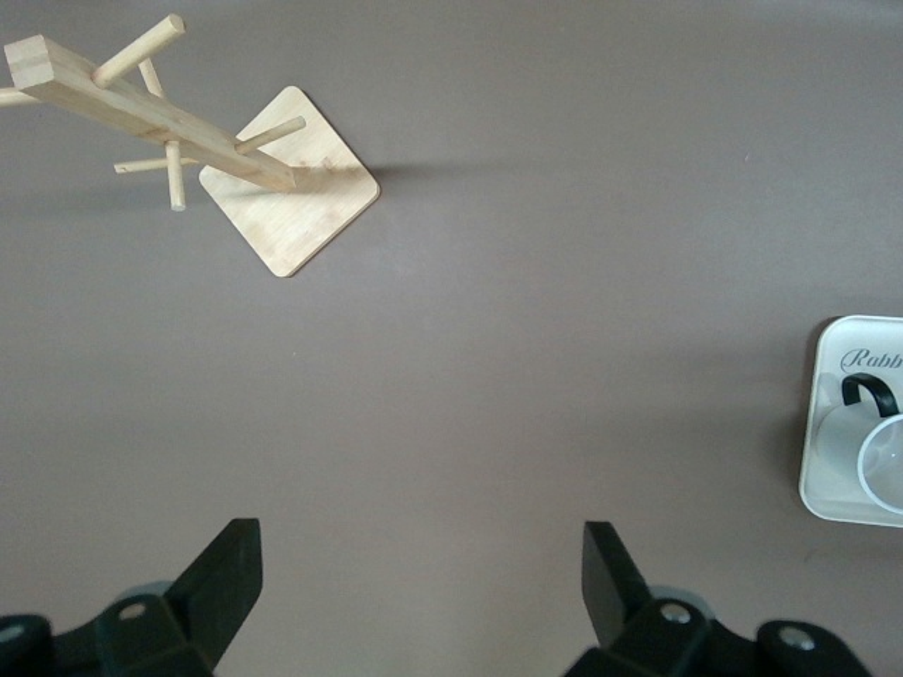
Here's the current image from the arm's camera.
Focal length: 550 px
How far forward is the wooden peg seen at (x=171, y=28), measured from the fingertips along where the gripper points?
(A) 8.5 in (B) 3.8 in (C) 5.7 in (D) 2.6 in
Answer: C
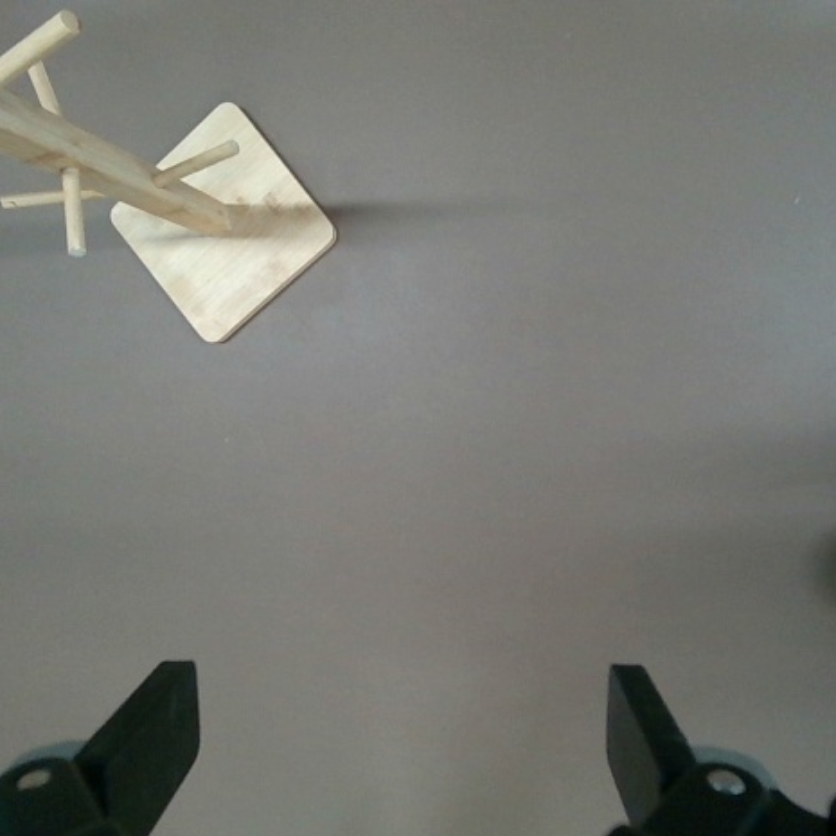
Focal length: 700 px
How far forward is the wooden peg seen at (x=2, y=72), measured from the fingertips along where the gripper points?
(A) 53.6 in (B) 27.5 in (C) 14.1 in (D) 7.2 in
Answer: D
